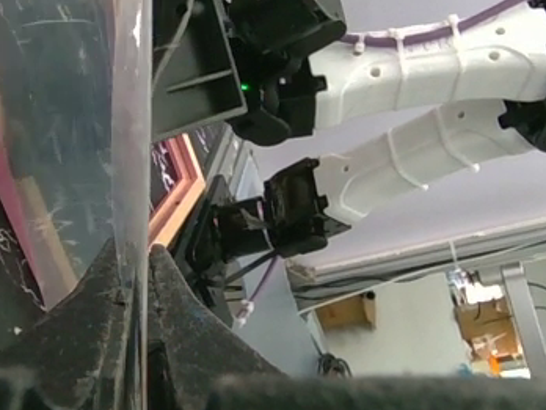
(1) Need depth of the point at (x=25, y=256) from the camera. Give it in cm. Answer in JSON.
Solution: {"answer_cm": 41.2}
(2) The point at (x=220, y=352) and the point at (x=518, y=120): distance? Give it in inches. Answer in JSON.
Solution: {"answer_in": 21.7}
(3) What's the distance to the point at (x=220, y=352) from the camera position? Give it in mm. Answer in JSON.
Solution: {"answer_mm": 88}
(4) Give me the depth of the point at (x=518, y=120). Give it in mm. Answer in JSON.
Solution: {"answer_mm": 592}
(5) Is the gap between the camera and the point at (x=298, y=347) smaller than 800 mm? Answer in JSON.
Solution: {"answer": false}
